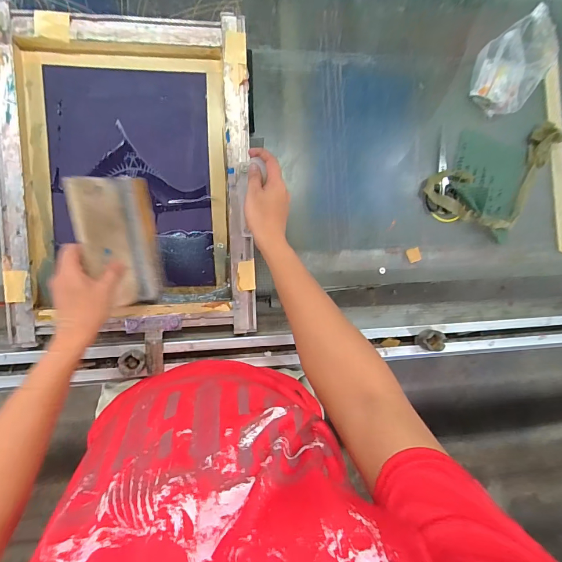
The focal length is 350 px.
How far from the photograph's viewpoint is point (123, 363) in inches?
20.66

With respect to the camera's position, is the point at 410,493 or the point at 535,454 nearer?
the point at 410,493

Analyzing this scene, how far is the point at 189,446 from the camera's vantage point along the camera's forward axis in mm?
277

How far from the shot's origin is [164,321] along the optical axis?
1.810 feet

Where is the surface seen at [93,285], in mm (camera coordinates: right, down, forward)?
(-233, 6, 430)

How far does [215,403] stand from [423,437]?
0.627ft

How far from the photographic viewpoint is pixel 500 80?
64.9 centimetres

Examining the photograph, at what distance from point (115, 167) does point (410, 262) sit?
0.53 metres

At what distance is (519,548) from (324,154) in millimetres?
584

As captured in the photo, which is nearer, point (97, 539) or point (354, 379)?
point (97, 539)

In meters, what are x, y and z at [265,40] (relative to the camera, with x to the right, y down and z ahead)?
(-0.028, -0.433, 0.634)

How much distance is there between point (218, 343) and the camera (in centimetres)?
58.0

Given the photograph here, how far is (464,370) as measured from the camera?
4.576ft

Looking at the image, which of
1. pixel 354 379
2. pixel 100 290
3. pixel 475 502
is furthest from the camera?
pixel 100 290

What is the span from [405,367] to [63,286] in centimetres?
136.7

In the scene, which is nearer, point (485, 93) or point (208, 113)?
point (208, 113)

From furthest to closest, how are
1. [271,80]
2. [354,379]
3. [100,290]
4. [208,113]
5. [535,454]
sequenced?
1. [535,454]
2. [271,80]
3. [208,113]
4. [100,290]
5. [354,379]

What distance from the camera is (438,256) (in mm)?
673

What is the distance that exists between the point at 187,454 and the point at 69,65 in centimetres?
57.0

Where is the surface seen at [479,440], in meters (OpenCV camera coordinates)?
(0.801, 0.647, 1.456)

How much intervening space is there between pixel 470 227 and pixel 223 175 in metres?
0.46

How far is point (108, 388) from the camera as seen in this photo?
574mm

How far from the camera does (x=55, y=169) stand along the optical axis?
0.53m
